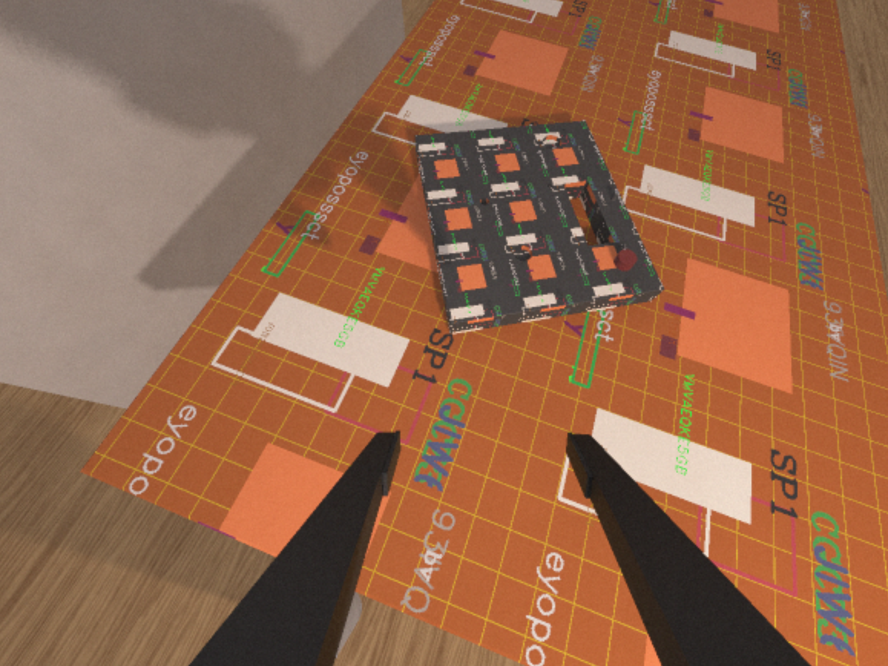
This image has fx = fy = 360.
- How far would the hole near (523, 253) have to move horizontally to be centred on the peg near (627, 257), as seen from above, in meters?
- approximately 0.08 m
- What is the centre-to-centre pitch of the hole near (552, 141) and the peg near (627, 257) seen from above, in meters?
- approximately 0.13 m
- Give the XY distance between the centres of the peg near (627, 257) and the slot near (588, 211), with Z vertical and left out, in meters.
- approximately 0.05 m
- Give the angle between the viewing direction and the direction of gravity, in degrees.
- approximately 21 deg
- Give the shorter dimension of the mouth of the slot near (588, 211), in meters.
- approximately 0.02 m
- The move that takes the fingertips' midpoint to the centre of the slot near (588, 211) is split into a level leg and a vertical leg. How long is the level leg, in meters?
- approximately 0.21 m
